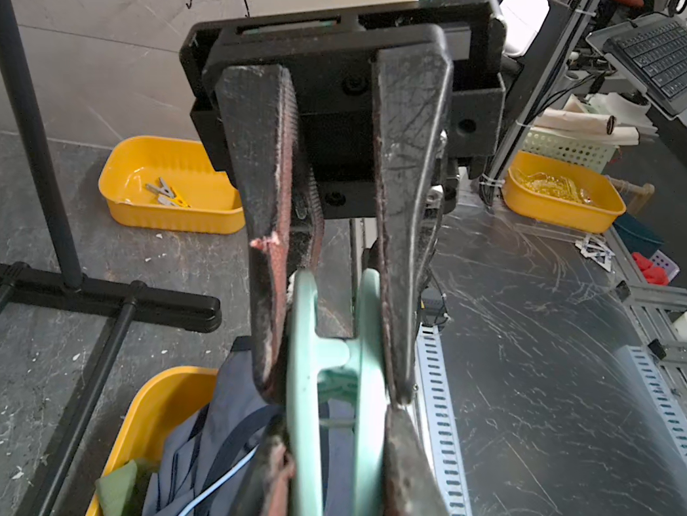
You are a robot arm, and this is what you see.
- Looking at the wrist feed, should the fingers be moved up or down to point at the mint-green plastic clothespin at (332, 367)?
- Nudge it up.
